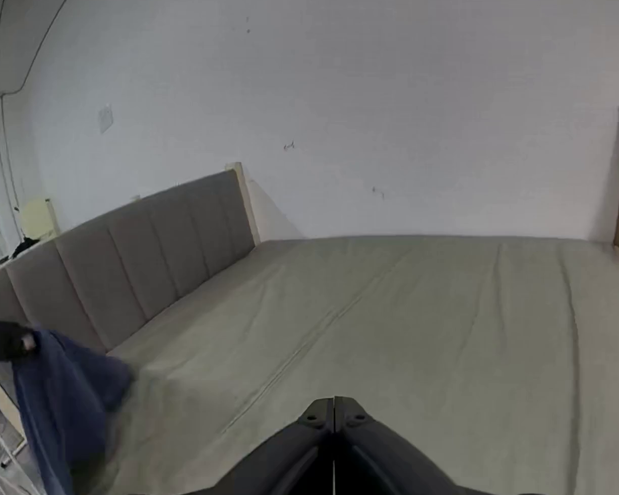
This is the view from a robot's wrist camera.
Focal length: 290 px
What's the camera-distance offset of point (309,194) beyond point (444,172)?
about 267 millimeters
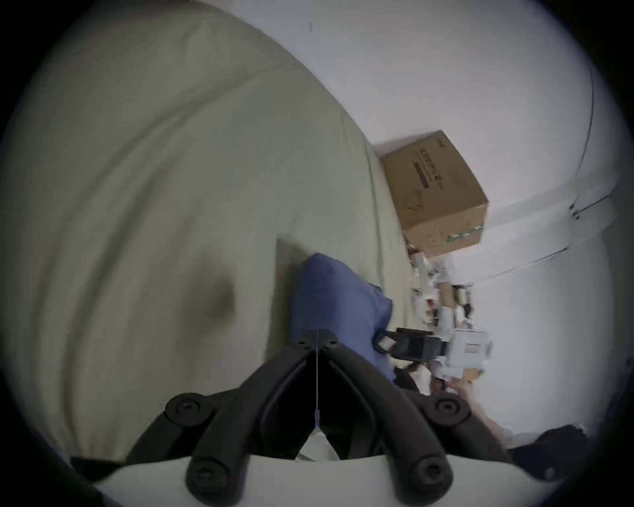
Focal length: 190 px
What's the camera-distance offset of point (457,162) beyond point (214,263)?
about 641 millimeters
